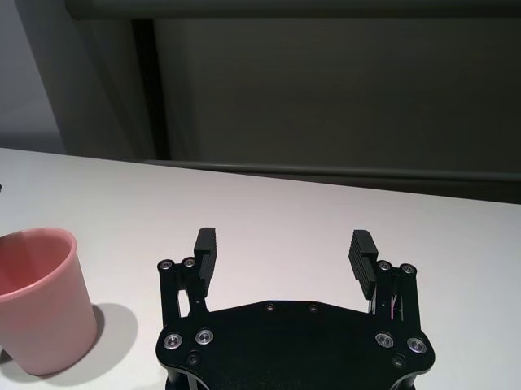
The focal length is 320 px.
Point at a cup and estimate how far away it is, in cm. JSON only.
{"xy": [37, 300], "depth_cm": 18.7}
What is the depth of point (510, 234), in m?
0.356
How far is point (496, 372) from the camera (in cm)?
22.3
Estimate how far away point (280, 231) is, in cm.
36.3
